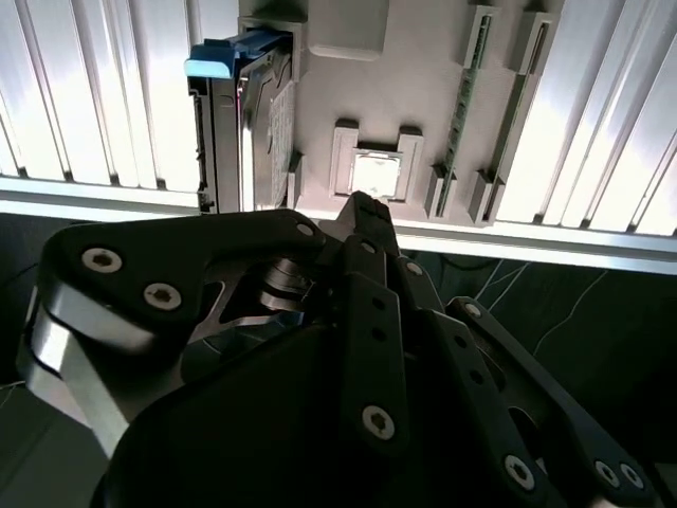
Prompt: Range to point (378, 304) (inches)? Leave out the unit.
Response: 3.8

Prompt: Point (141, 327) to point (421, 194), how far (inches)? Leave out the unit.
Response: 11.4

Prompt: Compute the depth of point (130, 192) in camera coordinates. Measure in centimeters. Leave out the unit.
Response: 35.4

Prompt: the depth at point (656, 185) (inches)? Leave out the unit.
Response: 12.9

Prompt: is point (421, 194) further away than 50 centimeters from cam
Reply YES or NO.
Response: NO

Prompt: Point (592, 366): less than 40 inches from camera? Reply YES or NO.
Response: NO

